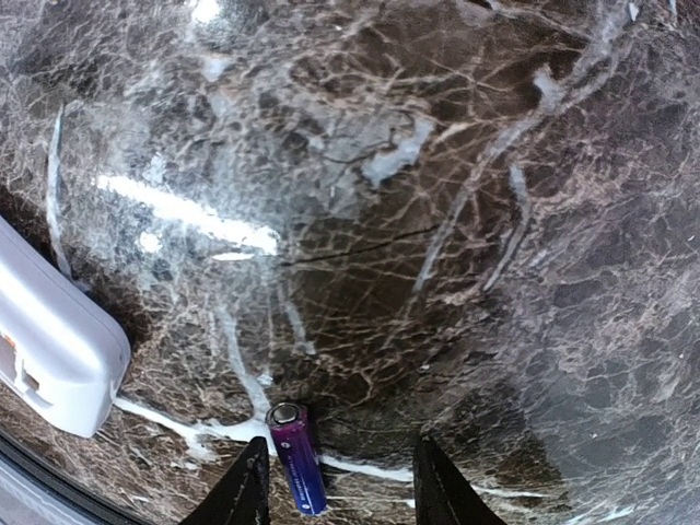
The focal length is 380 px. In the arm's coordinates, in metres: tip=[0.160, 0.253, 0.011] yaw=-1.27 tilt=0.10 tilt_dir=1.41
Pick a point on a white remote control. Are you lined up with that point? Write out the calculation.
White remote control: at (63, 350)
Where the gripper would land: (342, 446)
Gap right in the image ≈ -0.065 m
Gap up in the image ≈ 0.038 m
Image right, in the arm's axes = (cos(yaw), sin(yaw)) = (cos(-1.27), sin(-1.27)) = (0.296, -0.955)
Image up, in the arm's axes = (-sin(yaw), cos(yaw)) = (0.955, 0.296)
Move = gap right × image right + gap up × image up = -0.065 × (0.296, -0.955) + 0.038 × (0.955, 0.296) = (0.017, 0.073) m
Goal = tip + move = (0.160, 0.253) + (0.017, 0.073) = (0.177, 0.326) m
Distance to move = √(0.017² + 0.073²) = 0.075 m
Lined up (within 0.02 m)? 0.075 ≥ 0.02, so no
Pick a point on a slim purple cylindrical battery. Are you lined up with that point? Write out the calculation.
Slim purple cylindrical battery: at (288, 418)
Where the gripper would land: (342, 446)
Gap right in the image ≈ -0.013 m
Gap up in the image ≈ 0.016 m
Image right, in the arm's axes = (cos(yaw), sin(yaw)) = (cos(-1.27), sin(-1.27)) = (0.296, -0.955)
Image up, in the arm's axes = (-sin(yaw), cos(yaw)) = (0.955, 0.296)
Move = gap right × image right + gap up × image up = -0.013 × (0.296, -0.955) + 0.016 × (0.955, 0.296) = (0.011, 0.017) m
Goal = tip + move = (0.160, 0.253) + (0.011, 0.017) = (0.171, 0.270) m
Distance to move = √(0.011² + 0.017²) = 0.02025 m
Lined up (within 0.02 m)? 0.02025 ≥ 0.02, so no
